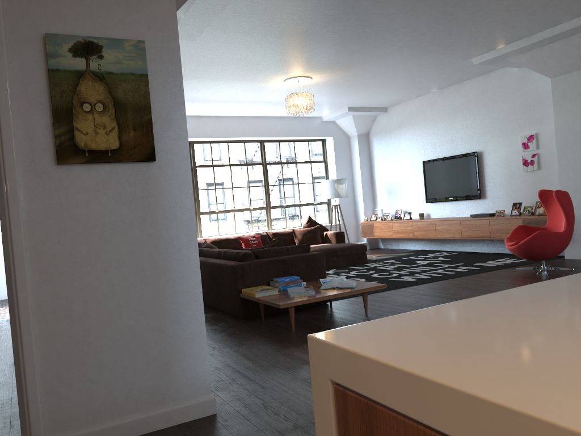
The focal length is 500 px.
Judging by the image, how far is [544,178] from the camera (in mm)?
7594

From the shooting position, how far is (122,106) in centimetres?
245

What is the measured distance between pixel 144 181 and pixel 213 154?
7.83 metres

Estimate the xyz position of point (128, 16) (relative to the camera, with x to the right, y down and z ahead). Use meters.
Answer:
(-0.81, -1.00, 2.50)

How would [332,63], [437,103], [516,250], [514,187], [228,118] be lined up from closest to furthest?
[516,250]
[332,63]
[514,187]
[437,103]
[228,118]

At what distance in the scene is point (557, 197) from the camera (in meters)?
5.98

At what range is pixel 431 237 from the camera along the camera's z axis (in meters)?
9.16

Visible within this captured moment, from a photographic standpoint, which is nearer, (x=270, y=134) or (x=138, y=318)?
(x=138, y=318)

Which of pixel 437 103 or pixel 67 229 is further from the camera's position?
pixel 437 103

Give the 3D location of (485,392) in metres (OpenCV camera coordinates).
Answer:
(0.17, 0.15, 0.44)

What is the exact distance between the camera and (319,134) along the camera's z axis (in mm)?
11003

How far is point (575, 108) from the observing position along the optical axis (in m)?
6.80

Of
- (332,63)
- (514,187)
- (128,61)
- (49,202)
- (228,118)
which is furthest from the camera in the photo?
(228,118)

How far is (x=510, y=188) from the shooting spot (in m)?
8.13

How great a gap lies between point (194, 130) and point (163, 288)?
750 cm

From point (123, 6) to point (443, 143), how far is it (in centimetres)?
775

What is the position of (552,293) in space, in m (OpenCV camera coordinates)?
(0.43, 0.12, 0.83)

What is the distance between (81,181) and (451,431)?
7.40ft

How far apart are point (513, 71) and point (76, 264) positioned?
7580 millimetres

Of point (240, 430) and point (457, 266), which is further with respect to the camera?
point (457, 266)

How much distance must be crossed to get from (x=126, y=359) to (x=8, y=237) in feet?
2.57

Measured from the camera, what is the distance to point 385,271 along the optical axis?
736 cm

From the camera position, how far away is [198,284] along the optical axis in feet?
8.66
